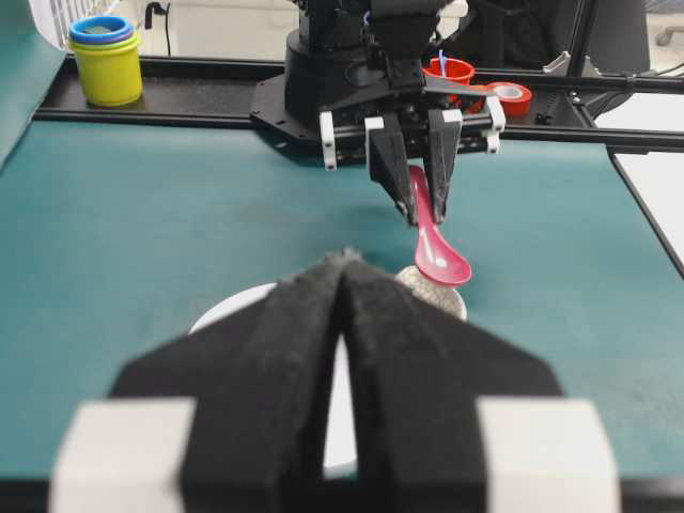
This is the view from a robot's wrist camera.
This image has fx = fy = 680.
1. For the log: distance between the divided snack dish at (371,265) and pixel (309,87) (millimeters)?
Not in view
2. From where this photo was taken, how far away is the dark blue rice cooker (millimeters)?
Not in frame
3. Point to a tape roll.
(513,96)
4. Now find how far pixel (328,123) is from the spoon at (438,258). [millimeters]
131
